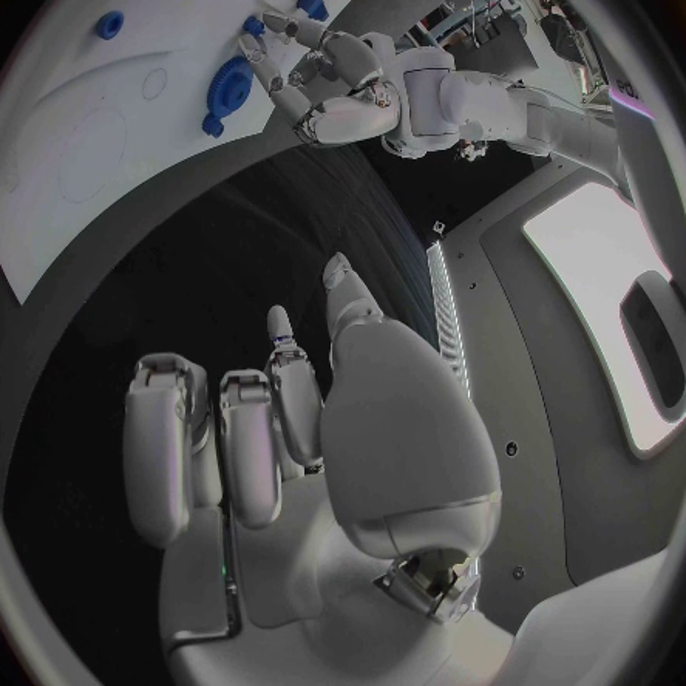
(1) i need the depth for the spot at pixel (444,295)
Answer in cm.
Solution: 225.3 cm.
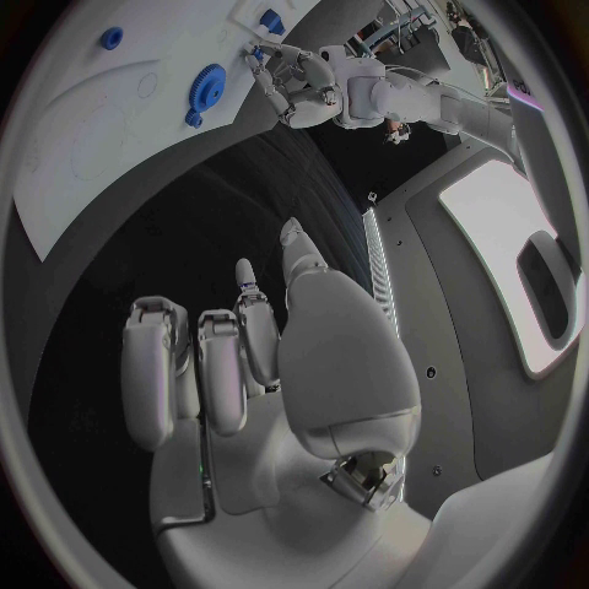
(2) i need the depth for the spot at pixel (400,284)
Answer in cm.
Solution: 168.3 cm.
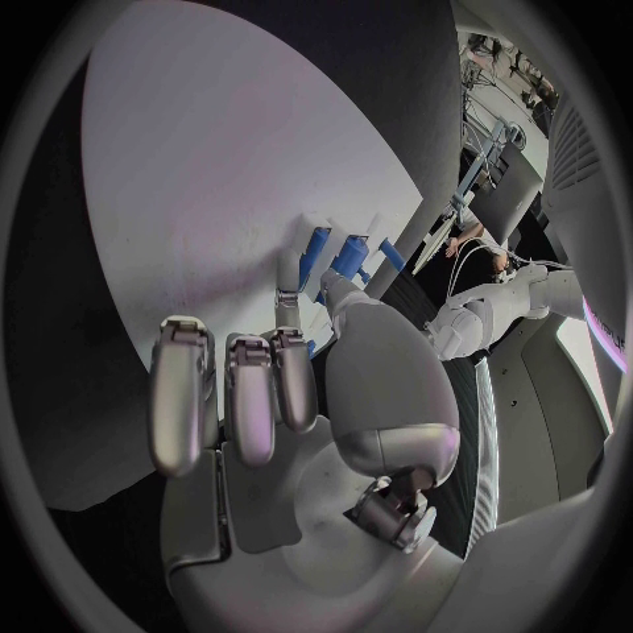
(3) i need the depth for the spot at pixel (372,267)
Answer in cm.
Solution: 31.0 cm.
